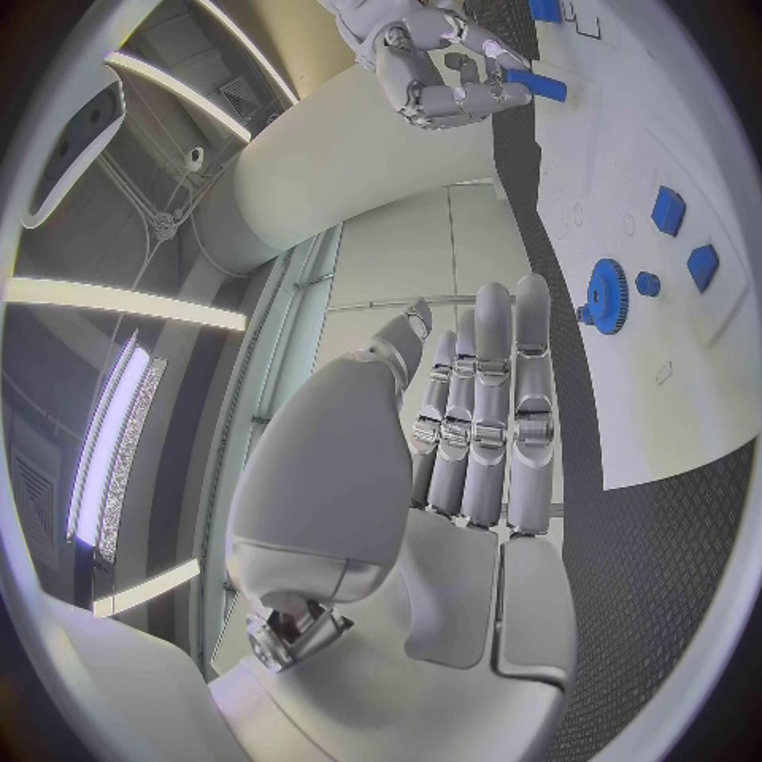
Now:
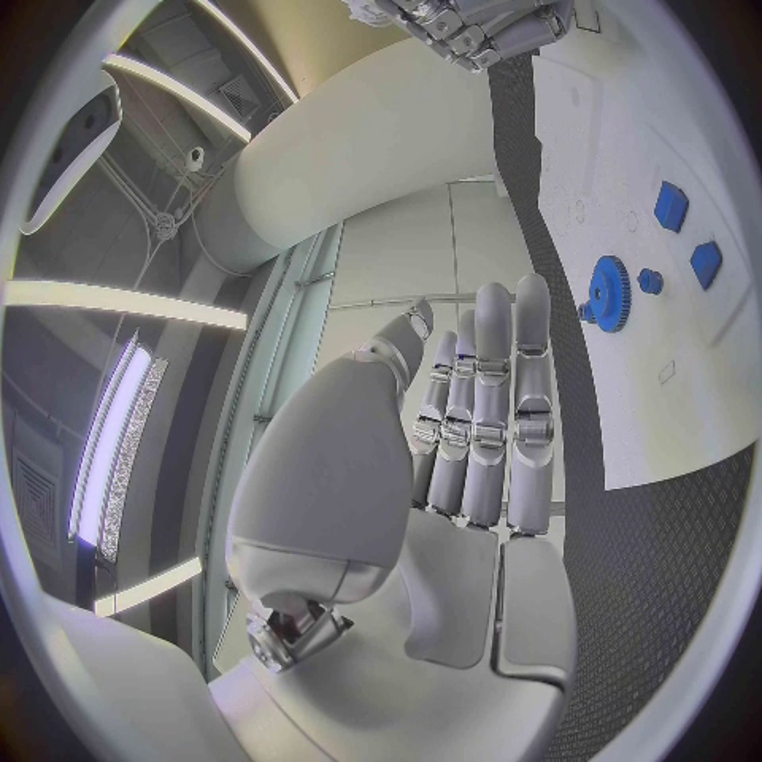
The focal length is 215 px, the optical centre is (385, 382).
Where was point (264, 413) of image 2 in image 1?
[262, 414]
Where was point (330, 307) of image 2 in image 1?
[329, 308]
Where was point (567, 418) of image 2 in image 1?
[565, 419]
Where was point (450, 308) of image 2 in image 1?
[448, 309]
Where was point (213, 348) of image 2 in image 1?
[211, 348]
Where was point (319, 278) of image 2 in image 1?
[318, 279]
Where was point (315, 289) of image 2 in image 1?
[313, 290]
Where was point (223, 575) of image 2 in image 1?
[221, 576]
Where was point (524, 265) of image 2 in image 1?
[523, 268]
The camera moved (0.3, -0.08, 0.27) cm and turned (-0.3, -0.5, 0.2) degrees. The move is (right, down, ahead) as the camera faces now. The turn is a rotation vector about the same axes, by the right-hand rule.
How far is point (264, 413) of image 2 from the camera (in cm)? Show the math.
Same point in image 1: (262, 414)
Lens distortion: too large to triangulate
Depth ≈ 172.0 cm
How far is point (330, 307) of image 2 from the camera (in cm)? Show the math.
Same point in image 1: (329, 308)
Lens distortion: too large to triangulate
Depth ≈ 137.0 cm
